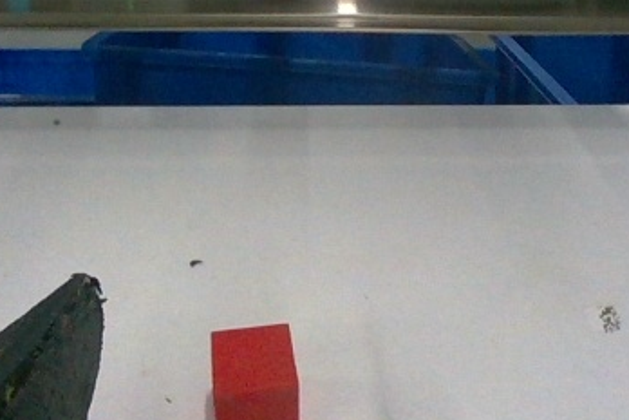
**Question:** fingertips—the block distance?
[A] 40.2 cm
[B] 20.8 cm
**Answer:** B

